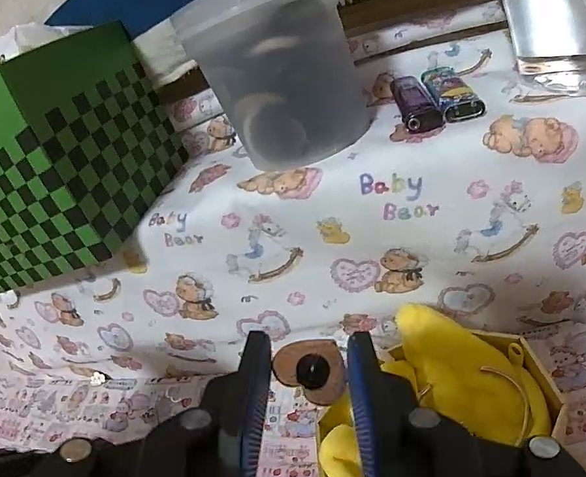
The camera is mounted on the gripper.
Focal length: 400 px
the point at (126, 457) distance to camera = 7 cm
distance camera to the point at (477, 218) = 19 cm
distance from camera to the point at (161, 239) = 24 cm
the point at (23, 389) depth (from camera) = 40 cm
the point at (289, 169) or the point at (544, 164) in front = The point at (544, 164)
the point at (565, 300) distance from lens = 21 cm
